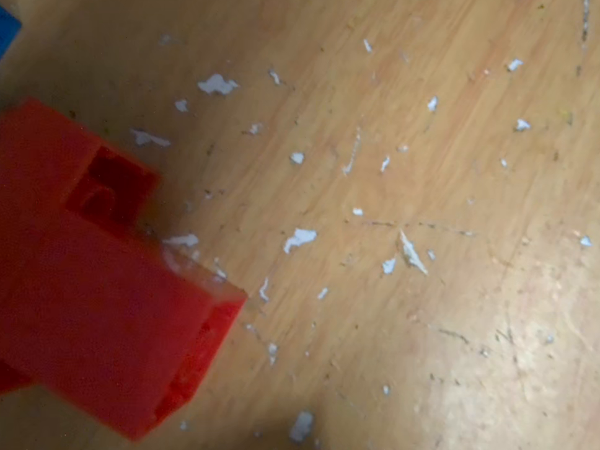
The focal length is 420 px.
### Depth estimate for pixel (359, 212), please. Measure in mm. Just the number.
122

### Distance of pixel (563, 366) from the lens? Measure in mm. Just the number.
113

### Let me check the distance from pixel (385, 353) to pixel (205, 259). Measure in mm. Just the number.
58

